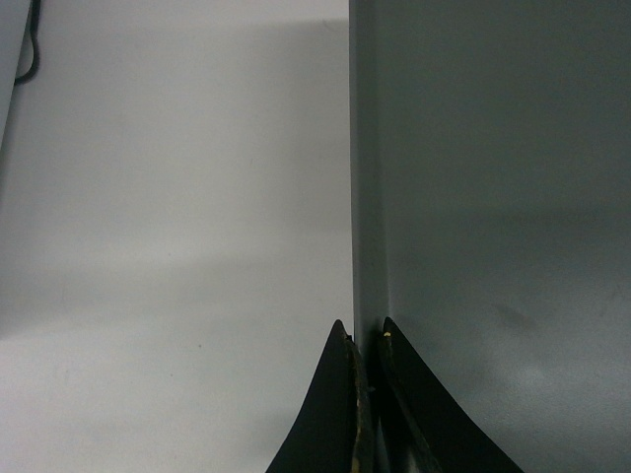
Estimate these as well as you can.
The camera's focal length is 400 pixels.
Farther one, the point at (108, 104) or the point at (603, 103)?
the point at (108, 104)

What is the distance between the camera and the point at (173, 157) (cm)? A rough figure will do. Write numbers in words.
twenty-five centimetres

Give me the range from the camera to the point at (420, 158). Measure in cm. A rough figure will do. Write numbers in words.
twelve centimetres

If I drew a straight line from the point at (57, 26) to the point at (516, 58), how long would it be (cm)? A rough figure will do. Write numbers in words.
thirty-one centimetres

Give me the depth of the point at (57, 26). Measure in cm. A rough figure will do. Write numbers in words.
twenty-eight centimetres

